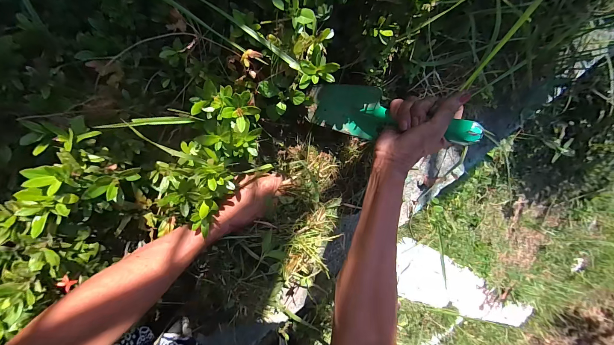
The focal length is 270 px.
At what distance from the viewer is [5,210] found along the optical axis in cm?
21.5

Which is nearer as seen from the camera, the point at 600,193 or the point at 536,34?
the point at 536,34

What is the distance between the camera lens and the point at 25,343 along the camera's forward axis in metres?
0.197

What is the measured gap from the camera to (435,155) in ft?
1.527

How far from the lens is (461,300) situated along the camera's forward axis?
2.763ft

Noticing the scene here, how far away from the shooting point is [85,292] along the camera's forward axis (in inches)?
9.24

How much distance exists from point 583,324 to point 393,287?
213.9cm

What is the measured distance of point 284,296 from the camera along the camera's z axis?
1.483 ft

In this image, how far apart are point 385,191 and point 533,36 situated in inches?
14.07

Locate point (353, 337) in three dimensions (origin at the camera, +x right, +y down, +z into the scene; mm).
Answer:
(48, 169, 274)

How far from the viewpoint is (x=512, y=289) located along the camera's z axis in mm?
960

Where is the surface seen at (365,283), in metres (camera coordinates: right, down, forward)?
(0.064, 0.121, 0.290)

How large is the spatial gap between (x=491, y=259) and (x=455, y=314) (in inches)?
8.08

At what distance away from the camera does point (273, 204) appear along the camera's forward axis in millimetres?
389

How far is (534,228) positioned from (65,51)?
129.4 cm

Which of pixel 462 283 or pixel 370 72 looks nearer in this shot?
pixel 370 72

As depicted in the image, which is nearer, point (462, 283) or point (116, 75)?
point (116, 75)

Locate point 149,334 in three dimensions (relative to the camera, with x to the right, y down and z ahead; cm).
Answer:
(-22.7, 23.5, 38.6)

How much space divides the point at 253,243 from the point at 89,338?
0.625 ft

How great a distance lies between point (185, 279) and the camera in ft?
1.495

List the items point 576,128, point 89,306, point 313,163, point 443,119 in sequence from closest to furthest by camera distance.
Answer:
1. point 89,306
2. point 443,119
3. point 313,163
4. point 576,128

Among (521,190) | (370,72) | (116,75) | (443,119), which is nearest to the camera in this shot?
(116,75)

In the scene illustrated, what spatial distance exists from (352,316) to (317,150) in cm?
26.2
